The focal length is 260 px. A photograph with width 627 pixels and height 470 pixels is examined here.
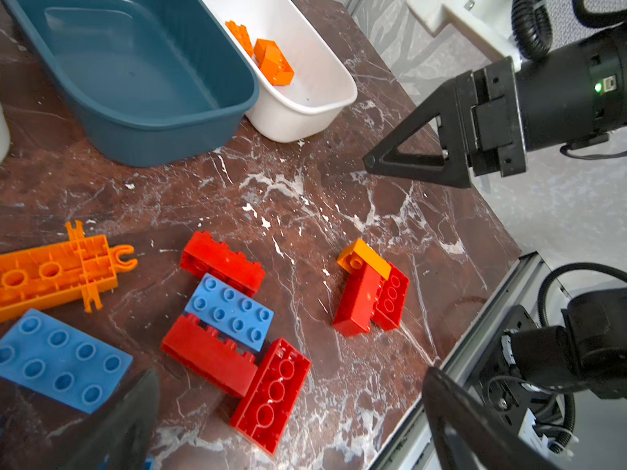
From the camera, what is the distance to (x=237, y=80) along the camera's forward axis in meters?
0.28

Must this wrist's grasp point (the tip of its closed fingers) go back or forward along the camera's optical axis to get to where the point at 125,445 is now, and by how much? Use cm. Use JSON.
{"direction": "back", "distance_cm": 1.8}

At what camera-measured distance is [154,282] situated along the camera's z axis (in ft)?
0.65

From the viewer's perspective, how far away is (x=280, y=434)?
178mm

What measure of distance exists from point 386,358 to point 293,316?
11.1cm

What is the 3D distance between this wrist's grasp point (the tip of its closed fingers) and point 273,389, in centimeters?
11.8

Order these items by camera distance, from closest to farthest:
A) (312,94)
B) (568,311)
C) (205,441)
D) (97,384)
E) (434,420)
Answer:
(434,420)
(97,384)
(205,441)
(568,311)
(312,94)

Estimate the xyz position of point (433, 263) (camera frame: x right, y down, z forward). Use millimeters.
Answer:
(170, 39, 399)

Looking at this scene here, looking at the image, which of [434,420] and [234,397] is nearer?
[434,420]

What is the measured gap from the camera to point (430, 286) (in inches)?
14.63

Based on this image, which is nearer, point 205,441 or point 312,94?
point 205,441

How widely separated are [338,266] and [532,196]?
0.51m

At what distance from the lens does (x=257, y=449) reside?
0.19 meters

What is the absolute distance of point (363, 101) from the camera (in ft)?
1.69

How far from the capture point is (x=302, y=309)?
0.26m

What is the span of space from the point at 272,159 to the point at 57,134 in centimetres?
20.3

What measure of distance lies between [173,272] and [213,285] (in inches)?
1.54

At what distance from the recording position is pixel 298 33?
1.285 feet

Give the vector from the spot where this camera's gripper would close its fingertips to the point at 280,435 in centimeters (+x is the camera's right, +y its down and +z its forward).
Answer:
(-1.3, 7.7, 8.5)

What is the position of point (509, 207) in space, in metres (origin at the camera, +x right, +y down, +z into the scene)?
(0.420, -0.055, 0.614)

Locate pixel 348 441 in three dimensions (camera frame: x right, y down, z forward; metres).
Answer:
(0.028, 0.162, 0.225)

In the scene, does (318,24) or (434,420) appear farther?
(318,24)

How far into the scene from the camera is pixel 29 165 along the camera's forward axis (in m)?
0.18

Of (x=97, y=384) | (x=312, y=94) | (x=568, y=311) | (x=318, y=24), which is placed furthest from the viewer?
(x=318, y=24)

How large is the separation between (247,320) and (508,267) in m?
0.51

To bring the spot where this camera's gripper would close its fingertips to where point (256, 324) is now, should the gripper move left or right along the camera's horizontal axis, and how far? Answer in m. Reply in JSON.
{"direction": "left", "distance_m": 0.037}

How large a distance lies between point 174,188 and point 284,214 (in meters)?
0.12
